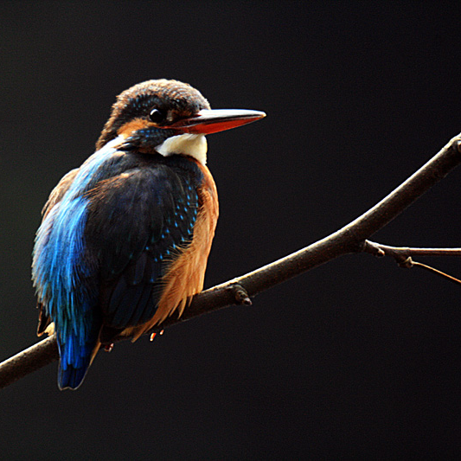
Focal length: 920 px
Find the true width of the bird. Measure in mm. No need to be exact. Leave out the unit.
=> 62
